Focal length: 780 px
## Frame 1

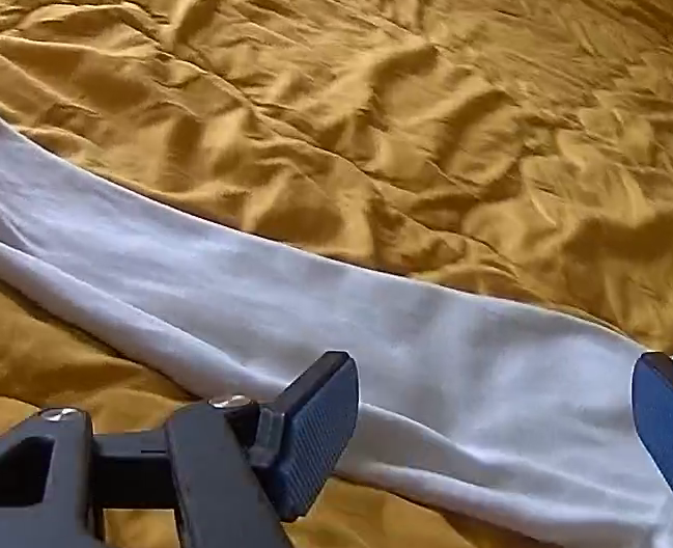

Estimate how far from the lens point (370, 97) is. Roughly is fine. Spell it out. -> Six hundred sixteen millimetres
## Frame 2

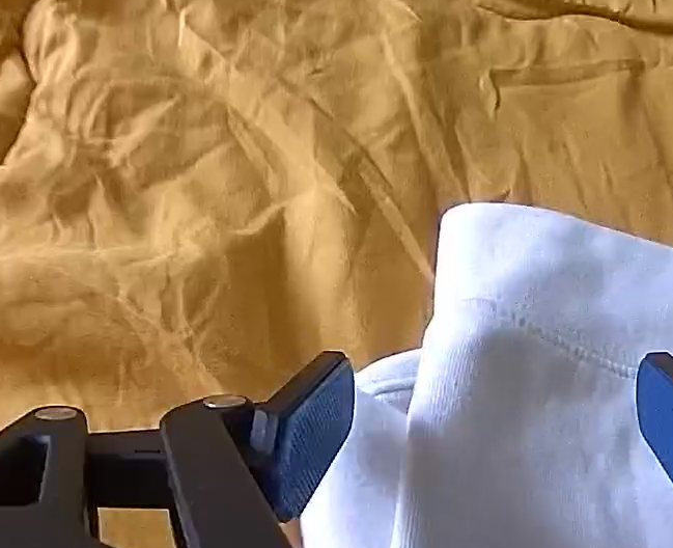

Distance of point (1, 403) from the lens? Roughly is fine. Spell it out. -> One hundred seventy-eight millimetres
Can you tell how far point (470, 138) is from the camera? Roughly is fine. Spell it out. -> Two hundred sixty-three millimetres
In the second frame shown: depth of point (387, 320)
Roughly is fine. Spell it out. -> Two hundred fifteen millimetres
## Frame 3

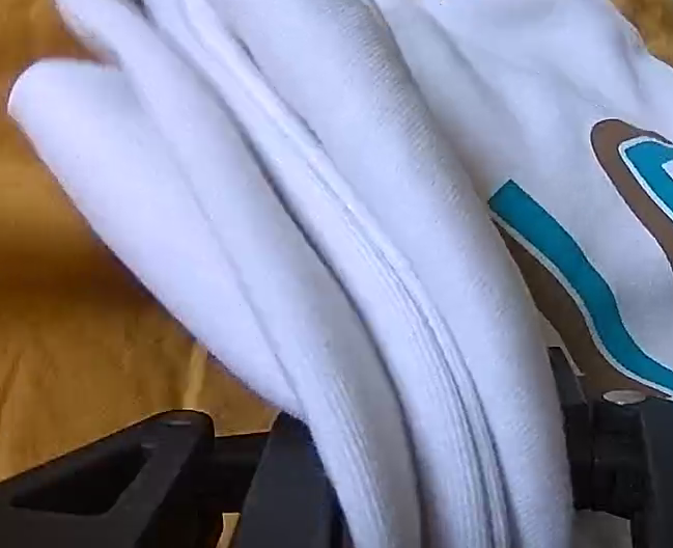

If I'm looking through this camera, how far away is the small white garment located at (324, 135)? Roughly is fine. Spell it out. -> One hundred eight millimetres
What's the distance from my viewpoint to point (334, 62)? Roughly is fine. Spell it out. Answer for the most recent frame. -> One hundred eight millimetres
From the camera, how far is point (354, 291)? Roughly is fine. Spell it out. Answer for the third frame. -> One hundred one millimetres
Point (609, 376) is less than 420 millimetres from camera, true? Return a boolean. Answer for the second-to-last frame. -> True
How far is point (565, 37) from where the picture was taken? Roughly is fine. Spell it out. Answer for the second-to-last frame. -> Three hundred twelve millimetres
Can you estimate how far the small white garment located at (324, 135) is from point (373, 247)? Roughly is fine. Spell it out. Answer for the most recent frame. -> Eighteen millimetres
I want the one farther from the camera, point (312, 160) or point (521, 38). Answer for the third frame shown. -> Point (521, 38)
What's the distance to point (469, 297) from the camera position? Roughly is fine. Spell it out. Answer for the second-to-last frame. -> Two hundred three millimetres
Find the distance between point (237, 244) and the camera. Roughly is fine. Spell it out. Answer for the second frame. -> Two hundred twenty-two millimetres
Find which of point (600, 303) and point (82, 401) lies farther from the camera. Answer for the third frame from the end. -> Point (600, 303)
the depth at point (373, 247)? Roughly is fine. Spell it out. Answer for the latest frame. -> One hundred two millimetres
